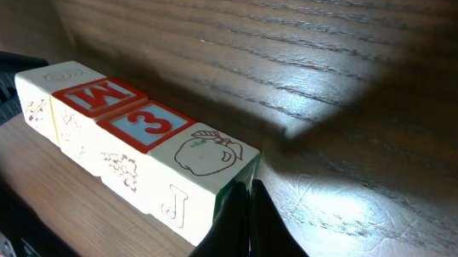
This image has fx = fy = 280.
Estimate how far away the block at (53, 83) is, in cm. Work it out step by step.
True size ≈ 3.6 cm
Endpoints: (28, 123), (69, 61)
Size in the image = √((69 - 28)² + (123 - 61)²) = 74 px
Depth = focal length · true size / size in the image = 280 · 3.6 / 74 = 13.6 cm
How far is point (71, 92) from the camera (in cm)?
12.1
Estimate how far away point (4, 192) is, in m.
0.347
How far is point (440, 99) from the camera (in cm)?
6.8
